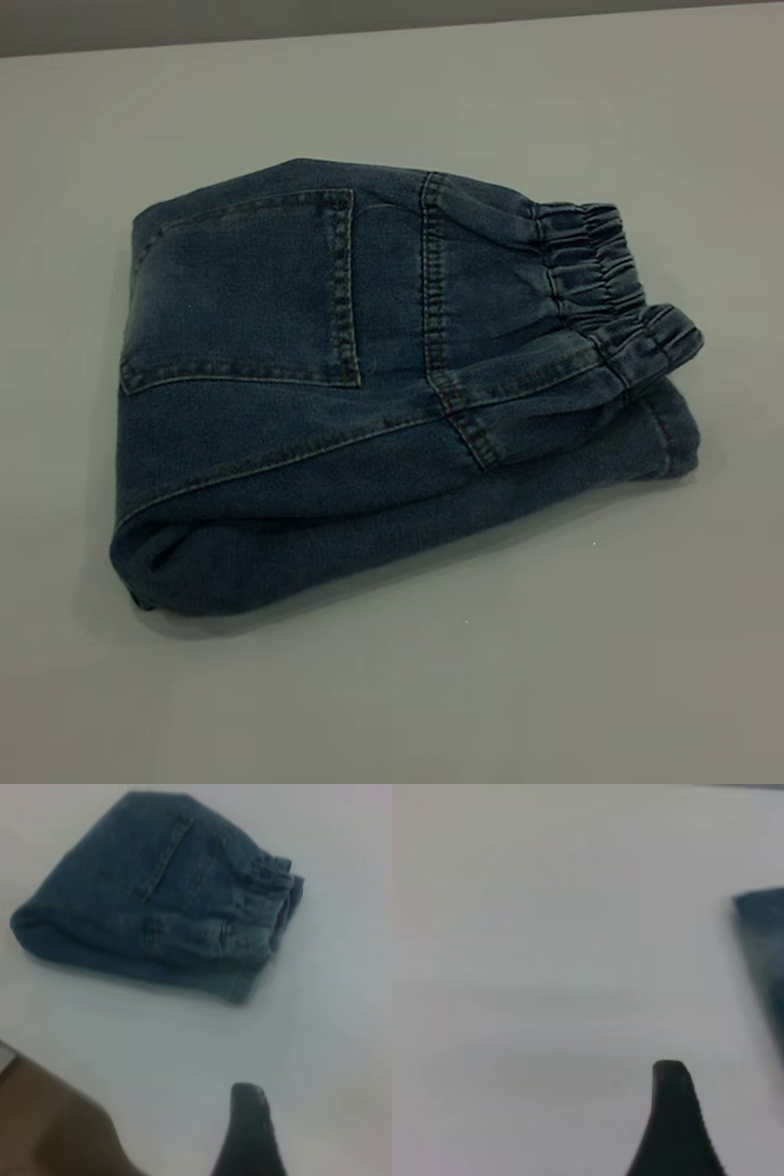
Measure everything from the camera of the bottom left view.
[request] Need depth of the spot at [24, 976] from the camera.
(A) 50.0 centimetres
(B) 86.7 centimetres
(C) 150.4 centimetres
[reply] A
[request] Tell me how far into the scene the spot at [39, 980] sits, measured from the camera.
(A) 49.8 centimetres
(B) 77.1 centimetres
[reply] A
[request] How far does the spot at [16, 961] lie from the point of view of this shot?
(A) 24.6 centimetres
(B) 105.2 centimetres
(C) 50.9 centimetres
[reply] C
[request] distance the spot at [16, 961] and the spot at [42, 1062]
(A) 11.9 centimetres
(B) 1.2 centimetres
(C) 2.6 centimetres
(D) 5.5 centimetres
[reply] A
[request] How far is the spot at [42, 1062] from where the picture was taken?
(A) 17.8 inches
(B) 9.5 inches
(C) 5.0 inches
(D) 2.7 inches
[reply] A
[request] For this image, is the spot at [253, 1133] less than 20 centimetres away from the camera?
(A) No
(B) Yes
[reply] B
